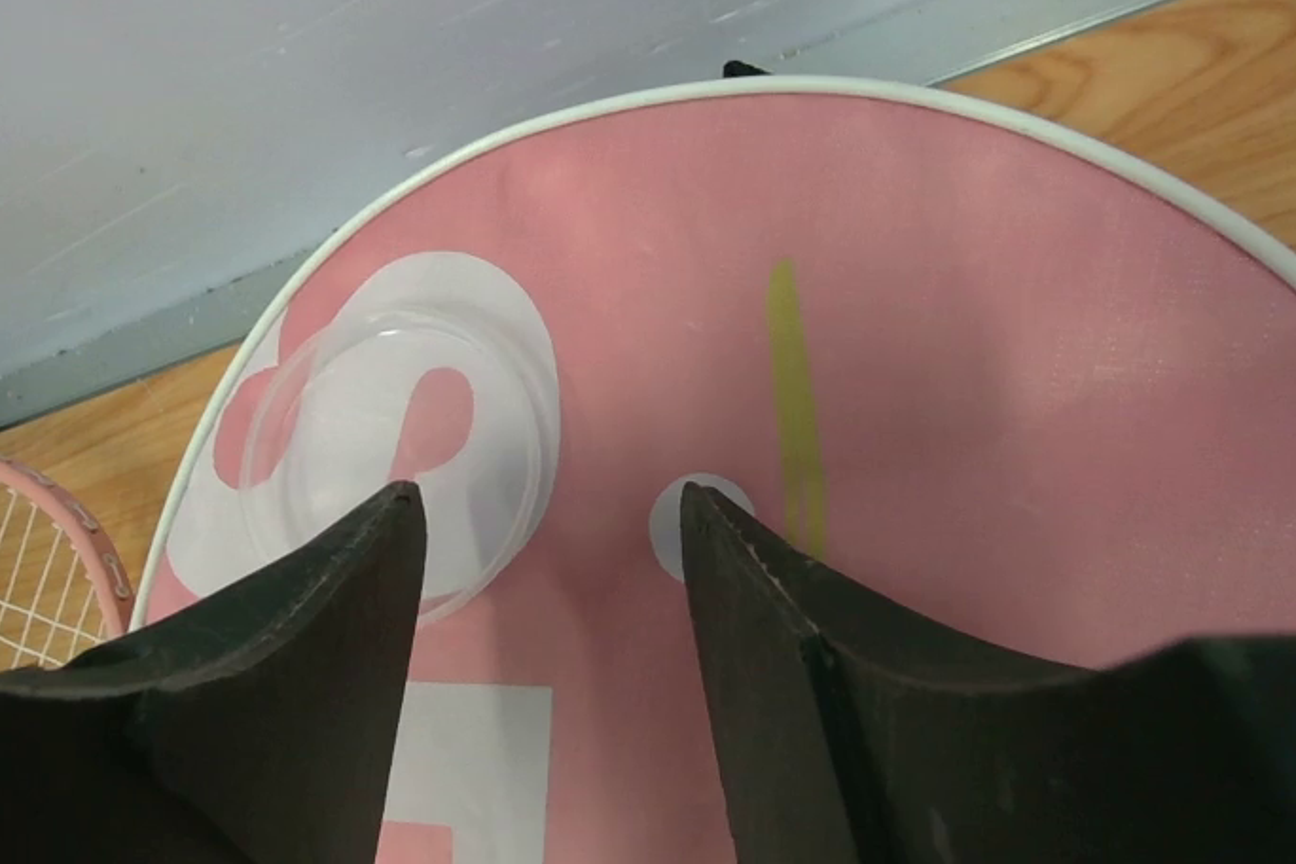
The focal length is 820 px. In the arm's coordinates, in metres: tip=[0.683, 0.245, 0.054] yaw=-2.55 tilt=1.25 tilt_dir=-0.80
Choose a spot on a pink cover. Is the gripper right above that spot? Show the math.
Pink cover: pixel (1088, 400)
Spot straight below the gripper: (544, 507)
Gap right in the picture ~ 0.089 m
Gap up in the picture ~ 0.007 m
Picture right, in the arm's axes = (cos(yaw), sin(yaw)) = (cos(-2.55), sin(-2.55)) = (-0.830, -0.558)
Picture up, in the arm's axes = (-sin(yaw), cos(yaw)) = (0.558, -0.830)
Move = gap right * picture right + gap up * picture up = 0.089 * (-0.830, -0.558) + 0.007 * (0.558, -0.830) = (-0.070, -0.055) m
Goal = tip + move = (0.683, 0.245) + (-0.070, -0.055) = (0.613, 0.190) m
Distance to move = sqrt((-0.070)**2 + (-0.055)**2) = 0.089 m
Lined up (within 0.02 m)? 0.089 >= 0.02, so no
